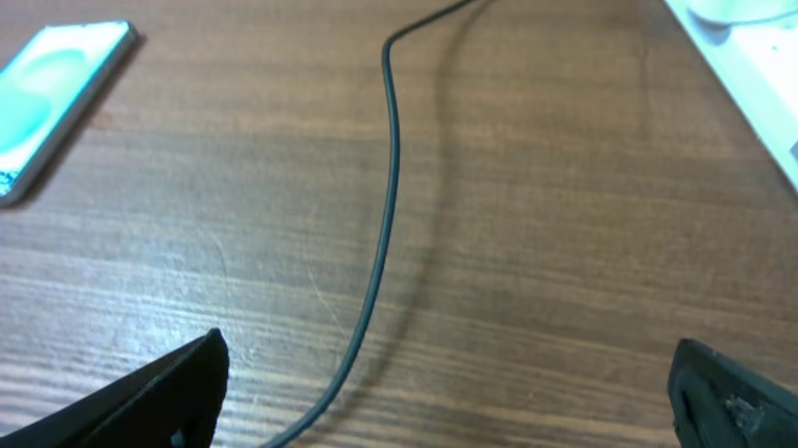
You're looking through the wrist camera. How would you move to aim straight at the phone at column 61, row 67?
Options: 24 cm right, 2 cm down | 24 cm left, 2 cm down | 24 cm left, 2 cm up | 24 cm right, 2 cm up
24 cm left, 2 cm up
Give the along-axis distance from the fingertip plane to the phone at column 61, row 67.
Options: 13 cm | 21 cm
21 cm
